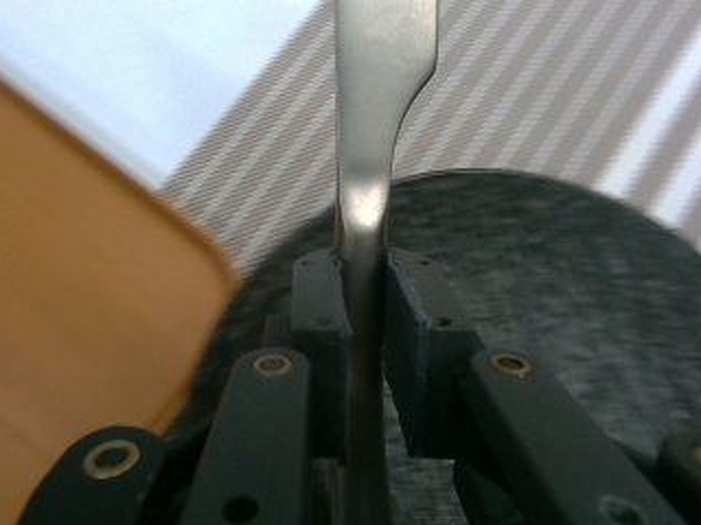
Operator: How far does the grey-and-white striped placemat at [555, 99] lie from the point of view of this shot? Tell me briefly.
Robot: 21.6 cm from the camera.
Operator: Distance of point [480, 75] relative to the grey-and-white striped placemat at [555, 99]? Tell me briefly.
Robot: They're about 3.4 cm apart.
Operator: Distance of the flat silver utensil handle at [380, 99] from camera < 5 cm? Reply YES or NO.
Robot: NO
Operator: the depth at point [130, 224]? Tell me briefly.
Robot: Point [130, 224] sits about 19.6 cm away.
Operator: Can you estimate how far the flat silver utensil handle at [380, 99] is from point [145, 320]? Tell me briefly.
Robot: approx 13.7 cm
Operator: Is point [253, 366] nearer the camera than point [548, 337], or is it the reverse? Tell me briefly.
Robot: Looks like point [253, 366].
